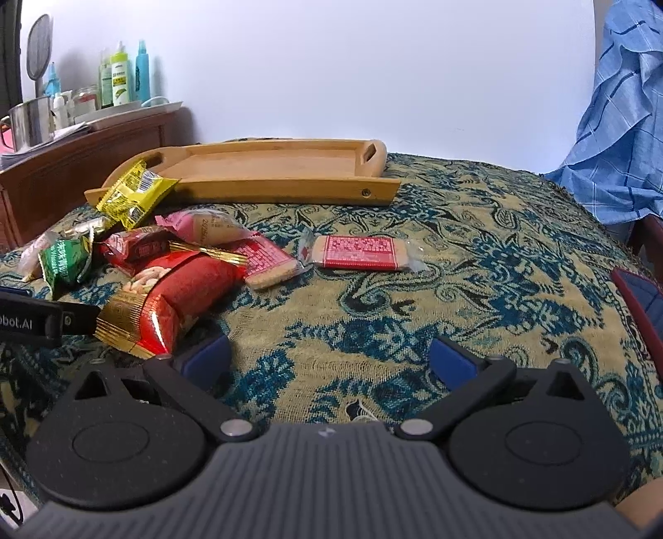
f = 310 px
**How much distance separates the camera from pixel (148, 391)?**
2.9 in

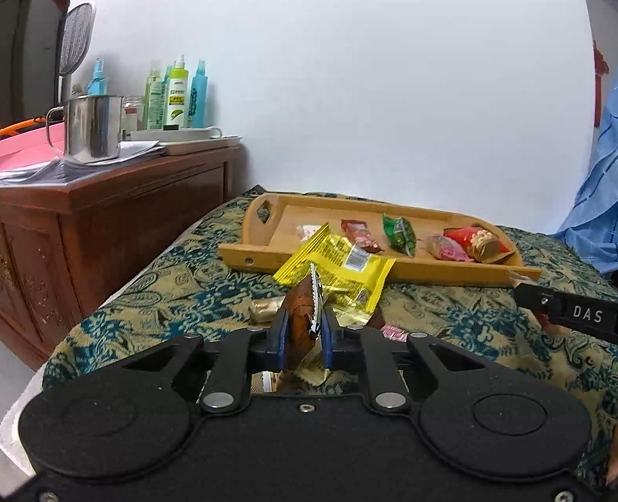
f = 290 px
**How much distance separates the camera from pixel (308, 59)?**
23.2 in

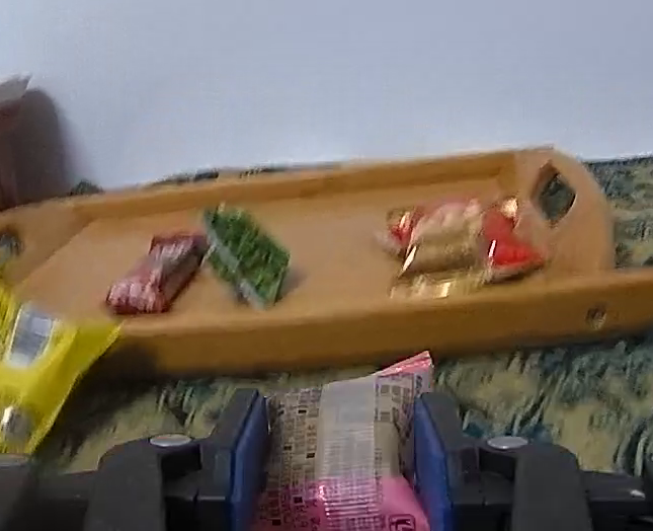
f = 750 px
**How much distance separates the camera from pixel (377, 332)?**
11.2 in

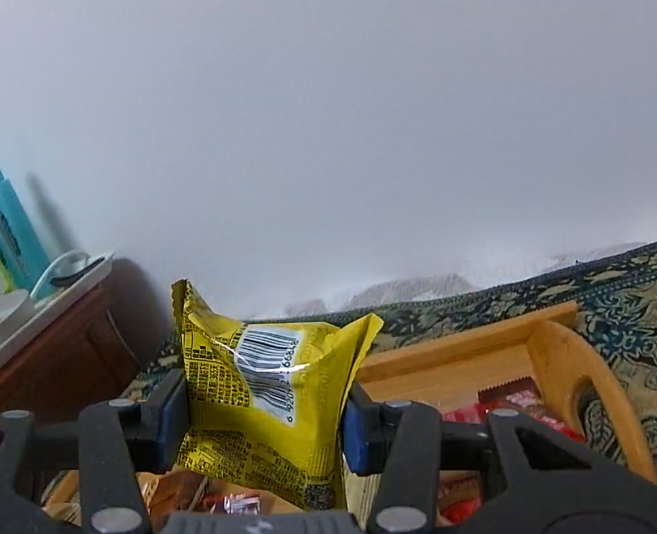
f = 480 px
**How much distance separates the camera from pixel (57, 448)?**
3.1 in

